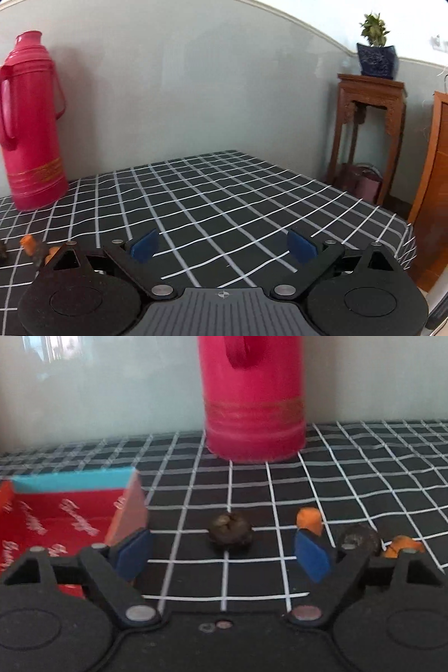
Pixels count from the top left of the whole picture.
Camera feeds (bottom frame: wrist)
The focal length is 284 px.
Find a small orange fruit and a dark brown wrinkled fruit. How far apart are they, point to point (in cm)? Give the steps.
Small orange fruit: at (308, 519), depth ≈ 22.6 cm
Dark brown wrinkled fruit: at (231, 531), depth ≈ 22.6 cm
Difference across the image ≈ 6.6 cm
Depth difference = 22.6 - 22.6 = 0.0 cm
Total distance = √(difference across the image² + depth difference²) = √(6.6² + 0.0²) = 6.6 cm
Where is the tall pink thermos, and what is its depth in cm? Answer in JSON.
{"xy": [252, 337], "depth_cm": 29.0}
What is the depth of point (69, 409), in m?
0.488
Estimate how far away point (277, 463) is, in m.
0.357
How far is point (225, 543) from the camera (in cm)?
22.4
